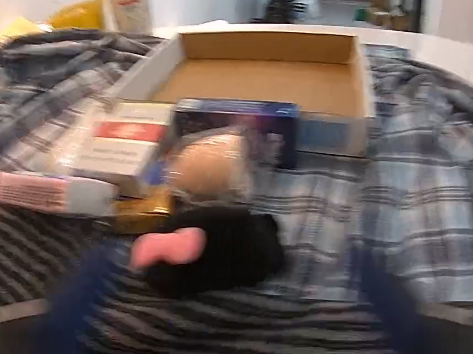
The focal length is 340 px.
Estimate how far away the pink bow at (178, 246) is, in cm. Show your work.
Real size ≈ 3.5 cm
Opposite edges: (131, 252), (205, 243)
Size in pixels = √((205 - 131)² + (252 - 243)²) = 75 px
Distance = focal length · real size / size in pixels = 340 · 3.5 / 75 = 15.9 cm
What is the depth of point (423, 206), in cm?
20.7
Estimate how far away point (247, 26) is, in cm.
59.3
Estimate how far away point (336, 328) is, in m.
0.129
